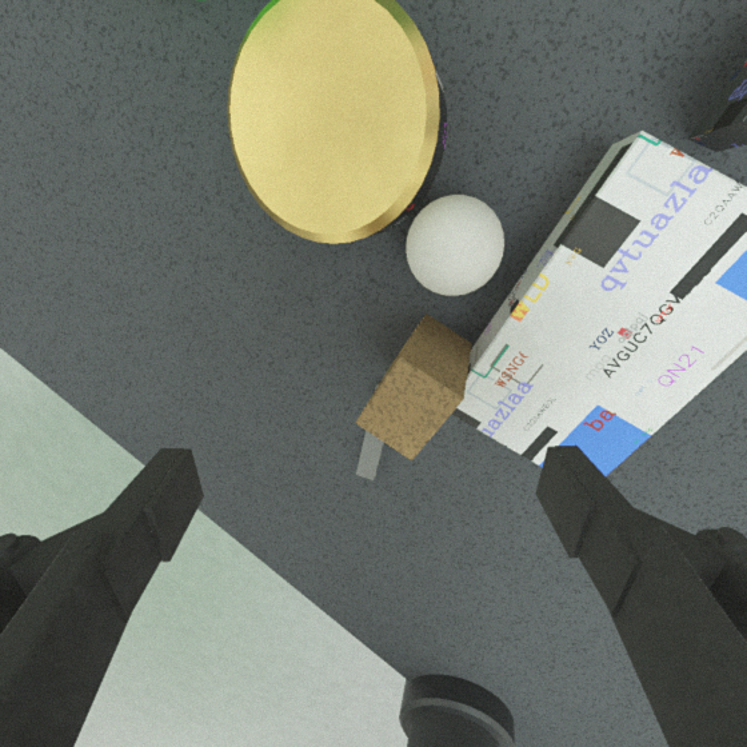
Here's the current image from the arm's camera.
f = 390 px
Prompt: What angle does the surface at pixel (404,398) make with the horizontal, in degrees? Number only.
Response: 0

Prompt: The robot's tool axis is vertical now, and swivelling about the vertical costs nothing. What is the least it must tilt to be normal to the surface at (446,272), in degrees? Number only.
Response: 24

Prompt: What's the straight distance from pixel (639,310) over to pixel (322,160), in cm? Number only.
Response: 13

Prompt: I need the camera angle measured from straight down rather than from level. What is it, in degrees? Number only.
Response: 28

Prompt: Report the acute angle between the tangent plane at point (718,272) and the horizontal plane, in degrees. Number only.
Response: 0

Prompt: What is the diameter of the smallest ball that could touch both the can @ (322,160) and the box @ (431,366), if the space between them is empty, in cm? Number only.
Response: 4

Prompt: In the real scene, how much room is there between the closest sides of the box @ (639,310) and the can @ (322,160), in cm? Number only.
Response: 5

